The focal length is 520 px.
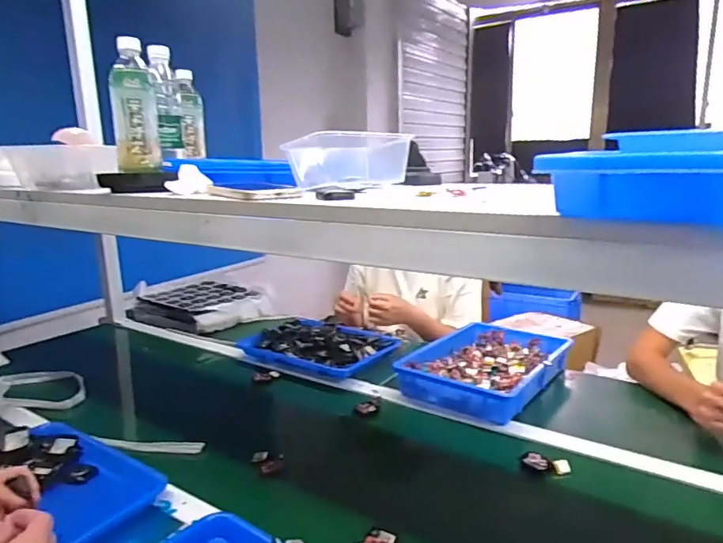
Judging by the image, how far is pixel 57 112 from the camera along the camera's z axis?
1336mm

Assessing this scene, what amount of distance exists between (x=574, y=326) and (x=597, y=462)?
187.2 cm

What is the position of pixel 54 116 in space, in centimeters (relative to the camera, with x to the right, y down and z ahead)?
(-78.5, -39.6, 132.8)

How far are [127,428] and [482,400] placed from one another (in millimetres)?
1155

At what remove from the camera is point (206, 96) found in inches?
80.41

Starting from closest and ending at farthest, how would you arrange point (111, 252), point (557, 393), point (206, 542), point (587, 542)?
point (206, 542), point (587, 542), point (557, 393), point (111, 252)

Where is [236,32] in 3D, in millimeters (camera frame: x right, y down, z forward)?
(-533, -1014, 2203)

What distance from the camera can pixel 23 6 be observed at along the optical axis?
1240 mm

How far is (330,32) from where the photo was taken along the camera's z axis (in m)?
2.680

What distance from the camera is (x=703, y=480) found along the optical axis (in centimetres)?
74.2

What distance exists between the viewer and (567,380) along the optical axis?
3.565 feet

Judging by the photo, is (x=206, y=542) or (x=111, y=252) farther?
(x=111, y=252)

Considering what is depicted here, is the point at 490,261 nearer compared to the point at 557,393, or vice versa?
the point at 490,261

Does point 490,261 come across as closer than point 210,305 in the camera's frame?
Yes

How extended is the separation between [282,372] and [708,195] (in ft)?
2.927

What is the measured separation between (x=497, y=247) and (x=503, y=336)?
0.822 metres

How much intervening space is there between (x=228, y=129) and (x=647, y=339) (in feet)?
5.755

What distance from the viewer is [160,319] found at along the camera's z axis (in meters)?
1.439

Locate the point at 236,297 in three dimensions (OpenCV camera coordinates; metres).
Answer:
(-0.346, 0.071, 1.429)

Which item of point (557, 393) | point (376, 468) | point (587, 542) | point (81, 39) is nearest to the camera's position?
point (587, 542)

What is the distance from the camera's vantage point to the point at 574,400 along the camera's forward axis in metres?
1.074

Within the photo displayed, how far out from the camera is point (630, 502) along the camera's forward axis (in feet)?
2.403

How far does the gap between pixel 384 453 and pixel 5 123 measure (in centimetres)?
115.0
